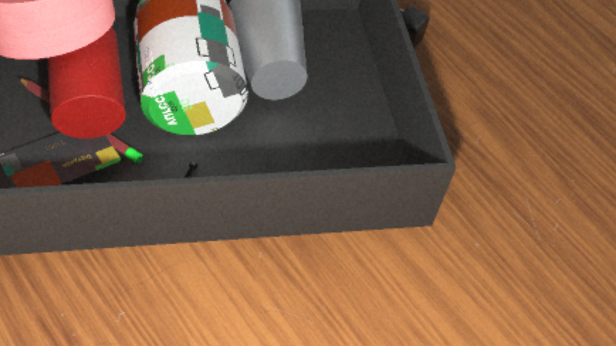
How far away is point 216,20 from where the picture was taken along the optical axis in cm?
77.1

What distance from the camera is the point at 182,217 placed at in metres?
0.707

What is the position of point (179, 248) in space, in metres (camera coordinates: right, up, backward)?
(-0.099, -0.058, -0.730)

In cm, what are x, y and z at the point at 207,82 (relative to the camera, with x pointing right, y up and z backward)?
(-7.9, 7.1, -74.5)

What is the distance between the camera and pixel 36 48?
71.9 cm

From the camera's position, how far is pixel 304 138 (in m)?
0.814

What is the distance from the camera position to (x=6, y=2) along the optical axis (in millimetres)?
698

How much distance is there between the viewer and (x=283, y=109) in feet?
2.725

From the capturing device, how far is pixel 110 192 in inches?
26.25

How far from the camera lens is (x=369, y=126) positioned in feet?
2.731

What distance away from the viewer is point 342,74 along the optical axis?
0.868m
